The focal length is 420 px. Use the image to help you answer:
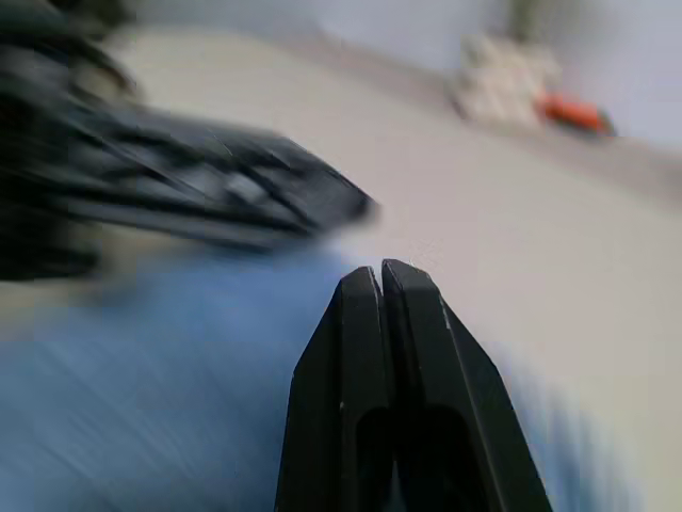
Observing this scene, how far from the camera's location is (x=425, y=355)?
2.51 inches

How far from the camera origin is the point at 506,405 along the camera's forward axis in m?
0.062

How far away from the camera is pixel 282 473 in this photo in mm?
54

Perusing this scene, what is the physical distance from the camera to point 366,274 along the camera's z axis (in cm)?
9.1

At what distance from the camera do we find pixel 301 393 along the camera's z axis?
0.208 feet

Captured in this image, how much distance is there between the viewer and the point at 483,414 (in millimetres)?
59

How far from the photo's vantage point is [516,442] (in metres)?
0.057

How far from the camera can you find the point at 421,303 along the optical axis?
2.91 inches

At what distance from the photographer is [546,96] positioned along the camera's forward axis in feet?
1.491
